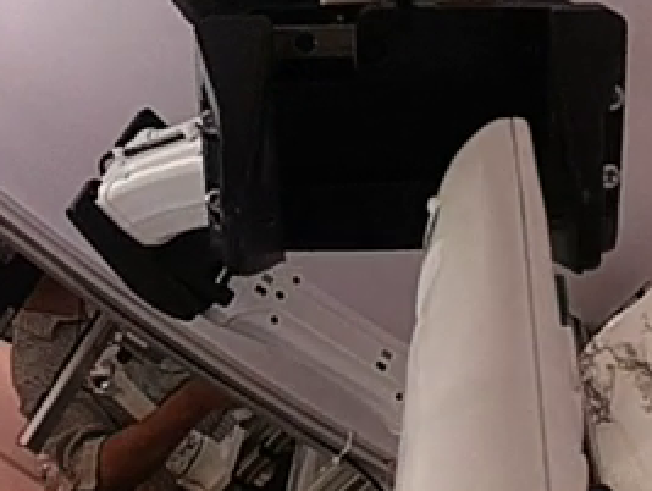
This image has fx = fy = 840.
Distance of point (x=489, y=13) relative to point (x=291, y=343) (centimetres)? Leave out the unit.
42.3
is point (x=291, y=343) nearer to camera compared to point (x=470, y=282)
Reply YES or NO.
NO
Ranking point (x=484, y=208) and point (x=387, y=340) by distance from the camera, which comes out farther?
point (x=387, y=340)
